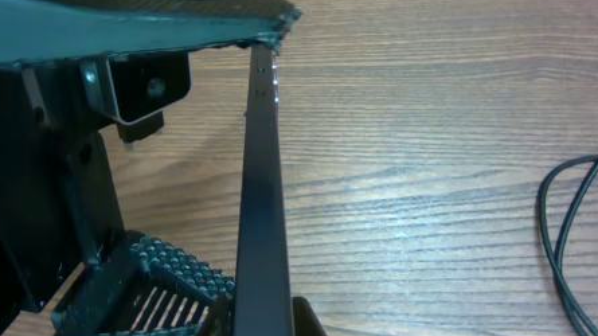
**depth of the spot at (483, 329)
Answer in a sentence.**
The spot at (483, 329) sits about 0.316 m away.

**Tell me how far into the scene the spot at (36, 170) sits, measured from the camera. Answer in a sentence.**
I'd estimate 0.127 m.

**For this image, is the camera closer to the spot at (362, 136) or not, when compared with the spot at (34, 61)? (yes/no)**
no

**Along the viewing direction, how far away is the spot at (152, 31)? Answer in a sentence.**
It's 0.074 m away.

